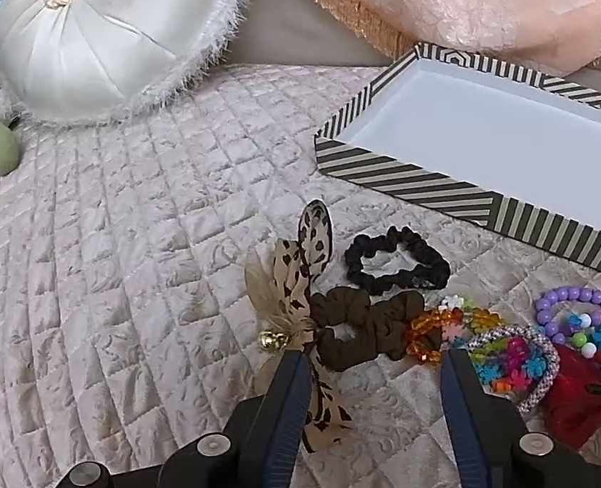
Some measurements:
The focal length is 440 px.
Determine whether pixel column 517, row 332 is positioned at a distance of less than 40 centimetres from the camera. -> yes
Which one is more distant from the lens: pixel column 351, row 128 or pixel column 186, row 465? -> pixel column 351, row 128
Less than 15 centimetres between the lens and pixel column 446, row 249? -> no
